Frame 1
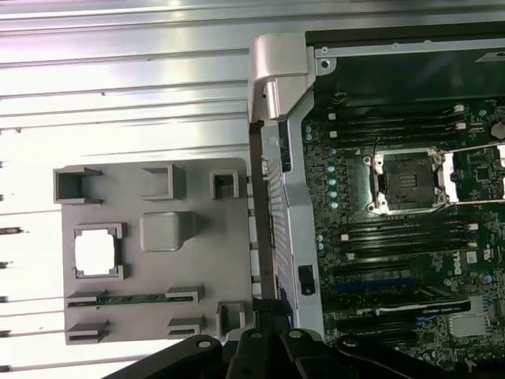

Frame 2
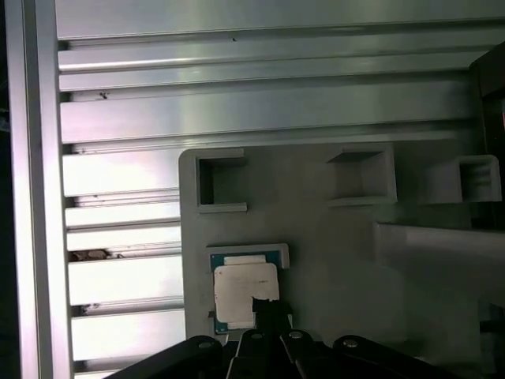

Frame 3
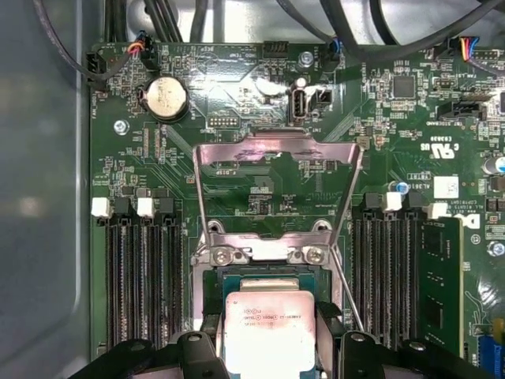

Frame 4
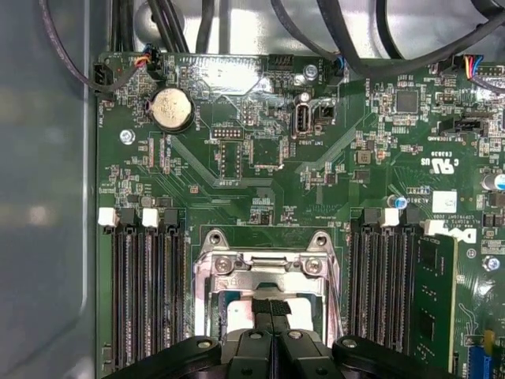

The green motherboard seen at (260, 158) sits 16.5 centimetres from the camera.
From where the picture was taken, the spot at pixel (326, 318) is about 16.6 centimetres away.
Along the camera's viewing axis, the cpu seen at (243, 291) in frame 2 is 21.1 centimetres out.
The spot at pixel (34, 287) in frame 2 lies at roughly 22.5 centimetres from the camera.
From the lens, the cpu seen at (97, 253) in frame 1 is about 34.9 centimetres away.
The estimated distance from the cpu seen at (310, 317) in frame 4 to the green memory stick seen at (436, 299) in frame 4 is 6.0 centimetres.
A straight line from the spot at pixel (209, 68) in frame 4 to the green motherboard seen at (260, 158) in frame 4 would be 5.4 centimetres long.
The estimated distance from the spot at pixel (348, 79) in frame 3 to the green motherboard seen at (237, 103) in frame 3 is 6.0 centimetres.
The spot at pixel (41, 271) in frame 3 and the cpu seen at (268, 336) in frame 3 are 10.3 centimetres apart.
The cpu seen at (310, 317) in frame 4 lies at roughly 15.9 centimetres from the camera.
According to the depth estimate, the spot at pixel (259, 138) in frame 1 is 36.1 centimetres from the camera.
